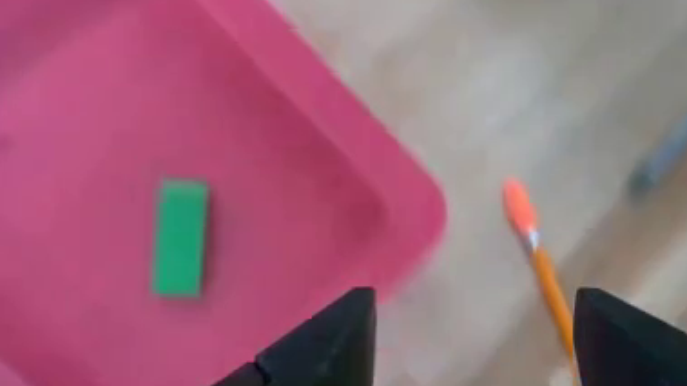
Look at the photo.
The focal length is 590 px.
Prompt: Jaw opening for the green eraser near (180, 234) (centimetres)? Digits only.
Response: 2.1

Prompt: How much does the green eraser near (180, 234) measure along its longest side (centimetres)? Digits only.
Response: 5.0

